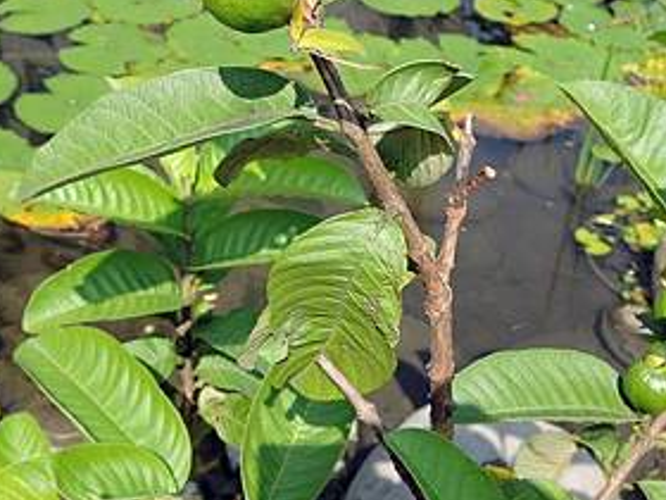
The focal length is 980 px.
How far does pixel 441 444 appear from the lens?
0.65 meters

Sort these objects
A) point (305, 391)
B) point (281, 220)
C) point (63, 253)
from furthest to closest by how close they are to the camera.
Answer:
point (63, 253) → point (281, 220) → point (305, 391)

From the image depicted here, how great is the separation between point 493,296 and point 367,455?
2.27 ft

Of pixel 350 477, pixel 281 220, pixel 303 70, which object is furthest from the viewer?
pixel 303 70

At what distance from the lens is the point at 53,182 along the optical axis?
531 mm

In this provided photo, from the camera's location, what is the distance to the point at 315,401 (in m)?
0.79

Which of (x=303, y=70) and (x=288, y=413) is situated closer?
(x=288, y=413)

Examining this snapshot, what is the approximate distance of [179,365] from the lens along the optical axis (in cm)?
119

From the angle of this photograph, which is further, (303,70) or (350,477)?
(303,70)

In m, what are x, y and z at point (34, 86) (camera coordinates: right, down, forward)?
(-0.91, -0.49, 2.90)

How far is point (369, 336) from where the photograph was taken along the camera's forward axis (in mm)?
556

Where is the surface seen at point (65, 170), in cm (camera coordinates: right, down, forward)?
(-15, -4, 54)

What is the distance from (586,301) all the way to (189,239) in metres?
1.53

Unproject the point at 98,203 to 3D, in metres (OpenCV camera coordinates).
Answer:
(-0.26, -0.05, 1.08)

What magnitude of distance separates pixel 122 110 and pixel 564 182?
7.68ft

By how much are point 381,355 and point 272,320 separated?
2.5 inches

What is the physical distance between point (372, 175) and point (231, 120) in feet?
0.29

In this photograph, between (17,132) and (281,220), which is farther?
(17,132)

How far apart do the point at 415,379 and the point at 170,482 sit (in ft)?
4.76

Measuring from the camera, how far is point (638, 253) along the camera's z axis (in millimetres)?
2582

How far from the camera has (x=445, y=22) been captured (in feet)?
10.8

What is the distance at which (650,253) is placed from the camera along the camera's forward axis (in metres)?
2.58

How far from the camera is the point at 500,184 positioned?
2.74 metres
